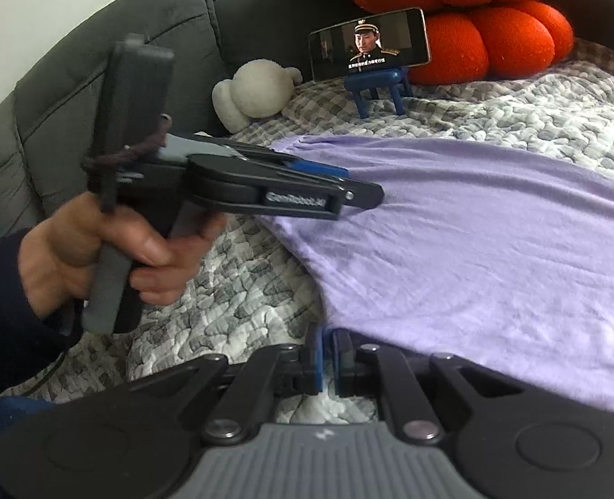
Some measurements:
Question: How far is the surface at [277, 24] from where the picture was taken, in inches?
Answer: approx. 23 in

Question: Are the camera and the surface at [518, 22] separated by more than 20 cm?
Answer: yes

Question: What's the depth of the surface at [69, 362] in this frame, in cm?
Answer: approx. 30 cm

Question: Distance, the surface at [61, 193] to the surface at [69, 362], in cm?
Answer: approx. 54 cm

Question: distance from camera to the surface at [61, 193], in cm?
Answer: approx. 65 cm

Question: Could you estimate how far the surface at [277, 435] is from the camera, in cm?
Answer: approx. 5 cm

